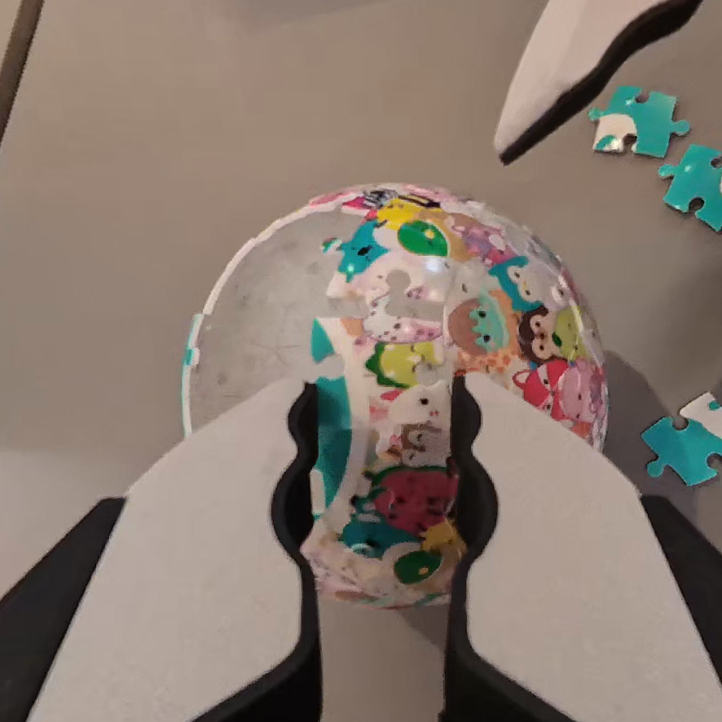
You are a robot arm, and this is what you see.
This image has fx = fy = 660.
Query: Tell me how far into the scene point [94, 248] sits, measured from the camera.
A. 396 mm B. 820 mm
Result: A
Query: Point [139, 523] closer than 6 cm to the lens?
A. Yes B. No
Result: B
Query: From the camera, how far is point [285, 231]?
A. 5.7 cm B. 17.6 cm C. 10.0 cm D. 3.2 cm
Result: B
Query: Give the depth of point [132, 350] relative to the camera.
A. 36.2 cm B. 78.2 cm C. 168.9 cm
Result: A
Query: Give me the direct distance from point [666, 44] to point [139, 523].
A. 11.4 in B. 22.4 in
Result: A
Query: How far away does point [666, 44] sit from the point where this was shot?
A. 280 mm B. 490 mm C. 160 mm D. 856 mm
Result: A
